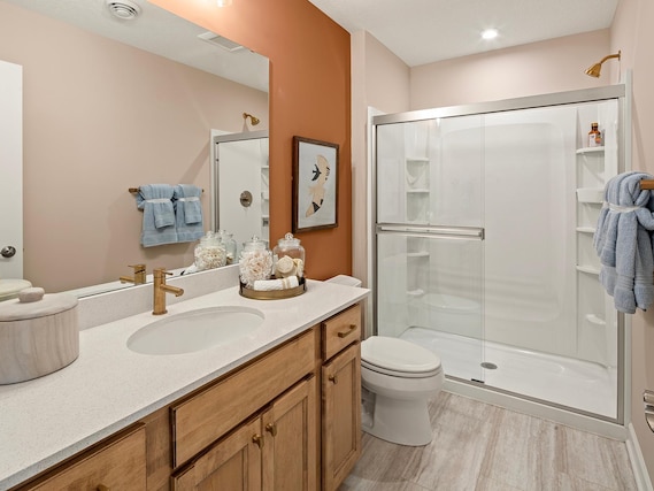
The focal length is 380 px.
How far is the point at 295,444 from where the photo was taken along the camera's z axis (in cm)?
132

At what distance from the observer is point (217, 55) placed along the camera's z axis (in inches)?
70.1

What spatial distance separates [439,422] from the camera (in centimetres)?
223

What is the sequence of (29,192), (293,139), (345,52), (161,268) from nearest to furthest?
(29,192)
(161,268)
(293,139)
(345,52)

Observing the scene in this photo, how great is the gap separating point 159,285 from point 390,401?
136cm

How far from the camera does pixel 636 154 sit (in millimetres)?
1861

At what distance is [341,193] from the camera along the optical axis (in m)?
2.75

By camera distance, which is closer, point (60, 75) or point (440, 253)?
point (60, 75)

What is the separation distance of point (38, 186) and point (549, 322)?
3193mm

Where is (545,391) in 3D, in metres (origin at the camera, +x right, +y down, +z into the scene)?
(1.41, 0.94, 2.39)

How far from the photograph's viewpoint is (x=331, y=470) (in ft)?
5.02

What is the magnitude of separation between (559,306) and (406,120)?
5.97 ft

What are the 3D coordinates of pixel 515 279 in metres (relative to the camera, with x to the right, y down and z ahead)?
(1.51, 0.28, 2.99)

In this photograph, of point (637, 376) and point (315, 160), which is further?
point (315, 160)

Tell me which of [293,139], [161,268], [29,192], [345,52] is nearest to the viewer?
[29,192]

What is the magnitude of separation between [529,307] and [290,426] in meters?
2.39

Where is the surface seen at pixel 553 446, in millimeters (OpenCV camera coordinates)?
(1210, 1074, 1981)

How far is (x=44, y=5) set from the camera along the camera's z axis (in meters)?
1.20

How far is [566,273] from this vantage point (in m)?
2.78

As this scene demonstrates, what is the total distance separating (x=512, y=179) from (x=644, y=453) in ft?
6.28

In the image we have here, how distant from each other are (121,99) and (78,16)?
267mm

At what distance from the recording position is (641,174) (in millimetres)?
1357

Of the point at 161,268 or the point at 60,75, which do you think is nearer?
the point at 60,75
